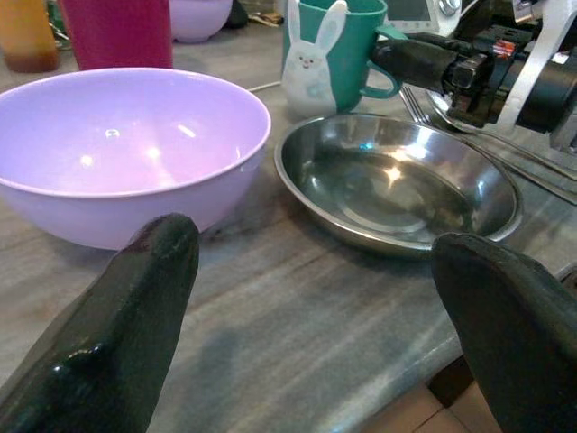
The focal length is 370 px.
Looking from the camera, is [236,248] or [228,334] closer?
[228,334]

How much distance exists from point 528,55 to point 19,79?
1.399ft

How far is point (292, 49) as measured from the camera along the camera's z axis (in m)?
0.277

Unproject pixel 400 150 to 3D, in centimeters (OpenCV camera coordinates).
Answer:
(8.1, -5.1, 27.6)

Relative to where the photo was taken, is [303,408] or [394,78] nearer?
[303,408]

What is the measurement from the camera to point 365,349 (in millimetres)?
160

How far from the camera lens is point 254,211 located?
0.738 feet

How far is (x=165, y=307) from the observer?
74 millimetres

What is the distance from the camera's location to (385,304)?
0.180m

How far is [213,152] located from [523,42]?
198 millimetres

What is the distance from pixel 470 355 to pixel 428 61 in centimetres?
21.1

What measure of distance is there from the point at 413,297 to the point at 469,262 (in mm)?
110

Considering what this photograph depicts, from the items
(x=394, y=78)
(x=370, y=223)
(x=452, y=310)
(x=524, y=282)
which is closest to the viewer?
(x=524, y=282)

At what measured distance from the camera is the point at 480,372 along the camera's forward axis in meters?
0.080

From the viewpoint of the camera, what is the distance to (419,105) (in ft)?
1.230

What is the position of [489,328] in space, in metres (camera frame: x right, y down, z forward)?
(0.041, 0.023, 0.075)

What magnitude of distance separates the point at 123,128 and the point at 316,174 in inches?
5.08

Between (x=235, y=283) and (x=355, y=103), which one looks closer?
(x=235, y=283)

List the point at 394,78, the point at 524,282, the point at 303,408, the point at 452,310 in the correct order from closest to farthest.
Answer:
the point at 524,282
the point at 452,310
the point at 303,408
the point at 394,78

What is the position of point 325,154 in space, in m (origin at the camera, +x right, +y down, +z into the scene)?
(0.023, -0.046, 0.266)

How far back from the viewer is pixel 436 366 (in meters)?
0.159

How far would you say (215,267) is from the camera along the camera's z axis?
0.188m

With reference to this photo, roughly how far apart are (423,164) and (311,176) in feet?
0.289
